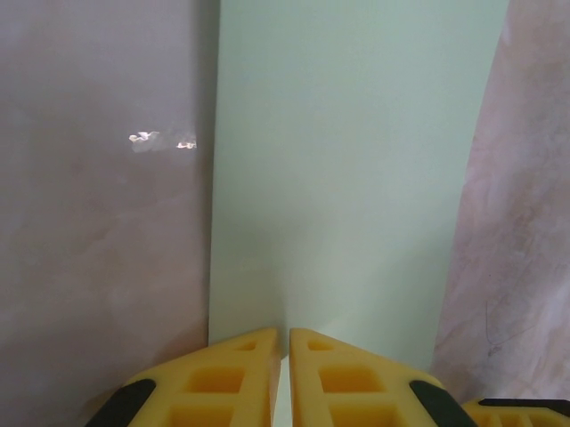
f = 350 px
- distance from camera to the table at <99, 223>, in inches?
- 2.5 inches
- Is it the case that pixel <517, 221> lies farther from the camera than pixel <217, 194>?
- yep
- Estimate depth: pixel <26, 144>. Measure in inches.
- 2.2 inches
